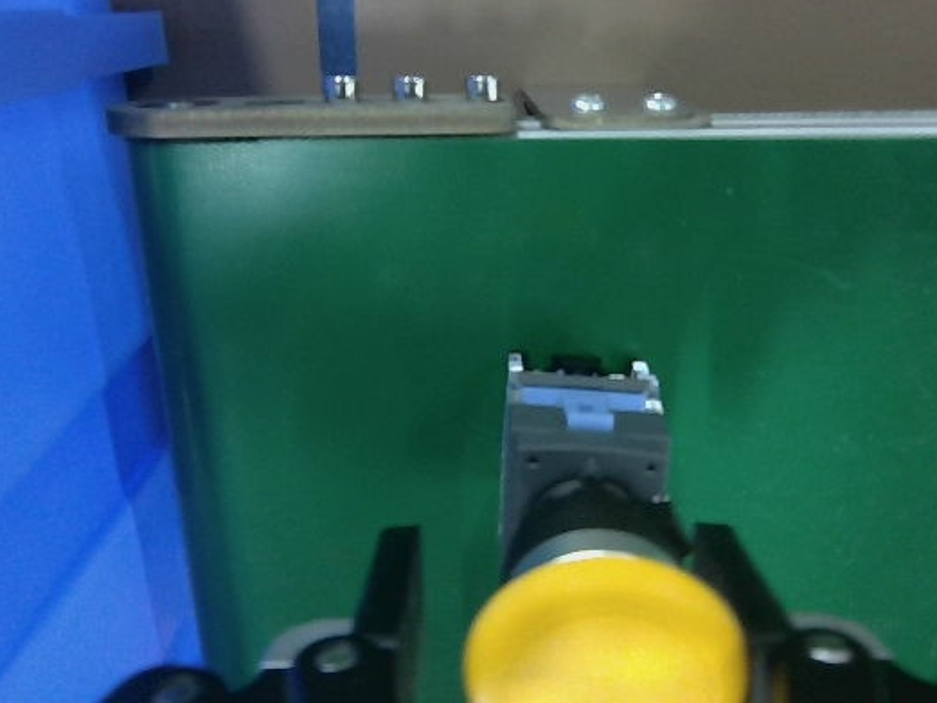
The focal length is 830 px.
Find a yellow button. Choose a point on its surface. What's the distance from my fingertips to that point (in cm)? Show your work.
Where the fingertips would meet: at (553, 573), depth ≈ 16.0 cm
Yellow button: at (610, 630), depth ≈ 12.2 cm
Forward = object depth - fingertip depth = 12.2 - 16.0 = -3.8 cm
Right of the fingertips ≈ 0.5 cm
Down from the fingertips ≈ -0.6 cm
Straight-line distance = √(forward² + right² + down²) = √((-3.8)² + 0.5² + (-0.6)²) = 3.9 cm
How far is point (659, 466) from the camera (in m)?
0.155
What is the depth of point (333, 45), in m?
0.224
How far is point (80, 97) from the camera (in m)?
0.187
